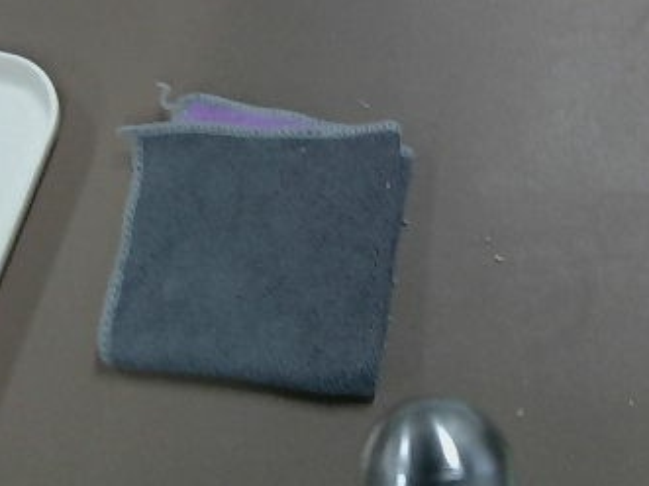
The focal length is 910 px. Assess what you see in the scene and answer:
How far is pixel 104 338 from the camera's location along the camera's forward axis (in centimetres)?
39.3

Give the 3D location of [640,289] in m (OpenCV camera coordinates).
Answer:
(0.139, 0.020, 0.396)

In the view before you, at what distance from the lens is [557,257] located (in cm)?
40.3

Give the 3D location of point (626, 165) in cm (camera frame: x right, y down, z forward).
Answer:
(14.0, -3.6, 41.4)

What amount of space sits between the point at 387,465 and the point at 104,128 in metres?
0.35

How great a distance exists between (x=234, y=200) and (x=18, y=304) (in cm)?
10.7

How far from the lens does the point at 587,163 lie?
416 millimetres

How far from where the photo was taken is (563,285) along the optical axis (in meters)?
0.40

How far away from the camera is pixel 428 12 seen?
44.7 centimetres

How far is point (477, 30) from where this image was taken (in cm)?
44.2

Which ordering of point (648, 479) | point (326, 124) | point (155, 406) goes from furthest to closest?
point (326, 124) → point (155, 406) → point (648, 479)

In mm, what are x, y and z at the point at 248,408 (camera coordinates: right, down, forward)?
(-32, 70, 394)

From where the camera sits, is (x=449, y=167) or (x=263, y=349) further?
(x=449, y=167)

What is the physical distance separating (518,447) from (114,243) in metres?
0.20

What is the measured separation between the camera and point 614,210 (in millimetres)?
408

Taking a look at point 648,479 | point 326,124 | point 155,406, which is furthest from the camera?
point 326,124

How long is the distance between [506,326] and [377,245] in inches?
2.61

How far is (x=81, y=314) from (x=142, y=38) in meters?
0.14

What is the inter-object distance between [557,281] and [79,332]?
0.21 metres

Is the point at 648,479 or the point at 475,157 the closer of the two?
the point at 648,479

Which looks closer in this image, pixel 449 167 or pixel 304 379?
pixel 304 379

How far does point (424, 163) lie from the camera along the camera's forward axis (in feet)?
1.39

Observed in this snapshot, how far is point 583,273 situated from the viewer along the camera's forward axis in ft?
1.31
